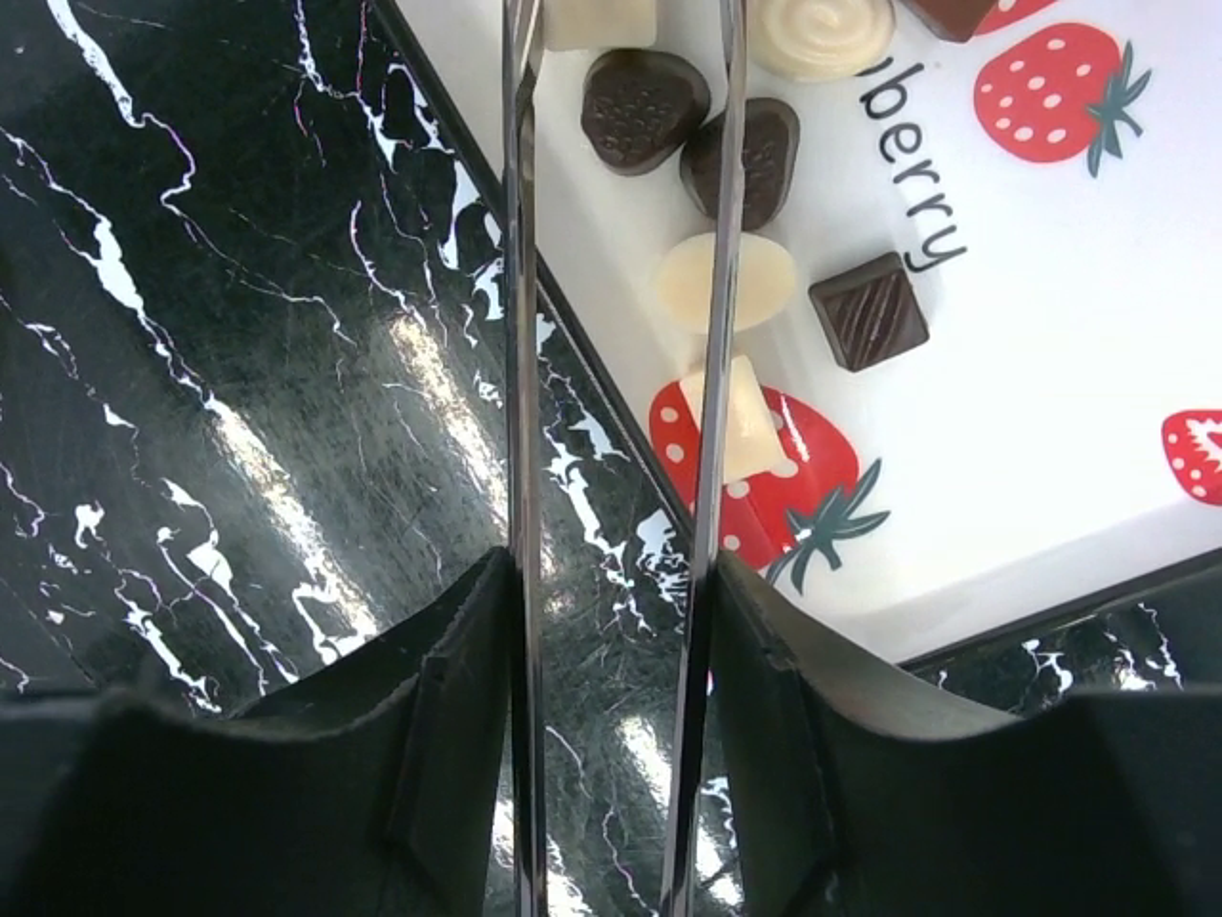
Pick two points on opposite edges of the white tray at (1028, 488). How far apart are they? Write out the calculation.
Physical size ~ 18.0 cm
Opposite edges: (979, 39), (979, 631)
Apparent size = 631 - 39 = 592 px
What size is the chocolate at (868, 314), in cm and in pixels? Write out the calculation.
Physical size ~ 2.5 cm
Opposite edges: (825, 333), (913, 296)
Apparent size = sqrt((913 - 825)**2 + (333 - 296)**2) = 95 px
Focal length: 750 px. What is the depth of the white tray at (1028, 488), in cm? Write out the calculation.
Distance from the camera = focal length * physical size / apparent size = 750 * 18.0 / 592 = 22.8 cm
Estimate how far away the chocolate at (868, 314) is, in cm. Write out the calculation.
Distance from the camera = focal length * physical size / apparent size = 750 * 2.5 / 95 = 19.7 cm
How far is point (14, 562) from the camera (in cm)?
29.0
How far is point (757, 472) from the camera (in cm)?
22.4
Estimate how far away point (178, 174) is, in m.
0.22
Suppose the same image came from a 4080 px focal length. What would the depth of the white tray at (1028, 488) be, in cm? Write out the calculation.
Distance from the camera = focal length * physical size / apparent size = 4080 * 18.0 / 592 = 124.1 cm
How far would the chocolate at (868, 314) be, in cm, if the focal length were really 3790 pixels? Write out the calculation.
Distance from the camera = focal length * physical size / apparent size = 3790 * 2.5 / 95 = 99.7 cm
